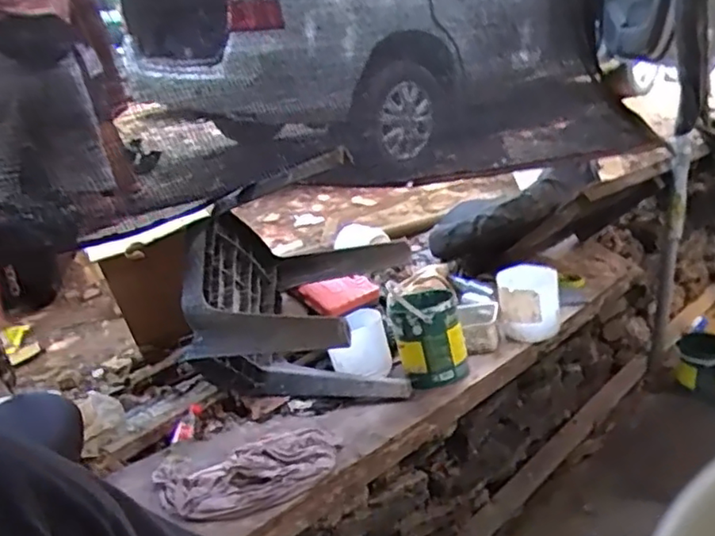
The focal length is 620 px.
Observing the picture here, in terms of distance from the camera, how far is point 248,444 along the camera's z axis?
1.322 m

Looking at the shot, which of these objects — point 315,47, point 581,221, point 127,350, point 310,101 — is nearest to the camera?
point 310,101

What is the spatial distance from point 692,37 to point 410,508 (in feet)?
5.974

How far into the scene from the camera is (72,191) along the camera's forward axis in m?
1.125

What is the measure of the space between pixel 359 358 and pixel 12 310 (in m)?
1.310

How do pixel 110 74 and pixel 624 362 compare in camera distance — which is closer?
pixel 110 74

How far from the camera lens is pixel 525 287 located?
163.6 centimetres

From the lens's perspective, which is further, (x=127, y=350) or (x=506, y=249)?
(x=506, y=249)

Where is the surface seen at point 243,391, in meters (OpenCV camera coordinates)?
(-0.289, 0.313, 1.566)

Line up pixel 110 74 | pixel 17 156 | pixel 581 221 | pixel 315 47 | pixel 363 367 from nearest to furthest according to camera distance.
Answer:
pixel 17 156 < pixel 315 47 < pixel 363 367 < pixel 110 74 < pixel 581 221

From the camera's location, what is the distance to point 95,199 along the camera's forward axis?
115.0cm

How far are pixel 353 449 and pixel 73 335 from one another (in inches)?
47.22

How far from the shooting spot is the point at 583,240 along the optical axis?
7.847 ft

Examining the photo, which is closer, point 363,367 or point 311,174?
point 311,174

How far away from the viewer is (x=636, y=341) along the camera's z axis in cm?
247.5

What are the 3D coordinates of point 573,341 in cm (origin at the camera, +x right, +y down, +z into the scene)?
(72.3, 24.5, 206.6)

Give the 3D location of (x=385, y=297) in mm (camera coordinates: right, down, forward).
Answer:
(83, 88, 1822)

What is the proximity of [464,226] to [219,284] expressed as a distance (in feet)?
2.803

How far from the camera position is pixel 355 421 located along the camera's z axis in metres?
1.428

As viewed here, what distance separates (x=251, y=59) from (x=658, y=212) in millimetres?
2052

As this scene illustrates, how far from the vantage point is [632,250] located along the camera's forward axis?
2448mm

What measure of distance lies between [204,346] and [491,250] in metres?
1.106

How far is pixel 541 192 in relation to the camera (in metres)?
1.844
